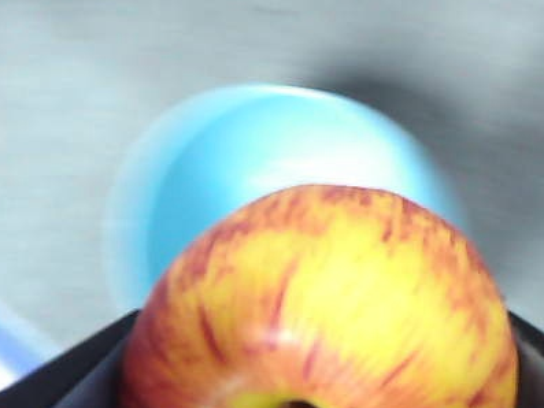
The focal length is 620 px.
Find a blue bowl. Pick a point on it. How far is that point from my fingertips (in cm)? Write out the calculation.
Where the fingertips would meet: at (324, 325), depth ≈ 13.4 cm
Blue bowl: at (273, 174), depth ≈ 26.8 cm
Forward = object depth − fingertip depth = 26.8 − 13.4 = 13.4 cm
Right of the fingertips ≈ -2.2 cm
Down from the fingertips ≈ -4.0 cm
Distance = √(forward² + right² + down²) = √(13.4² + (-2.2)² + (-4.0)²) = 14.2 cm
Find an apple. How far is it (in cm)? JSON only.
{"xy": [322, 359], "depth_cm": 8.9}
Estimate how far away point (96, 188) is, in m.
0.299
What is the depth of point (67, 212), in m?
0.304
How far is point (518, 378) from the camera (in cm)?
11.2
